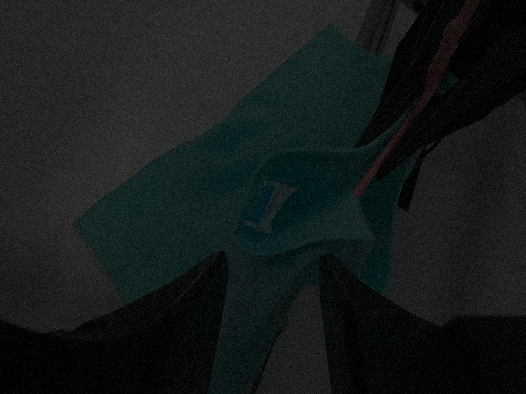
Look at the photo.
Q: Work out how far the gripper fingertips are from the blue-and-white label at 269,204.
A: About 2.8 centimeters
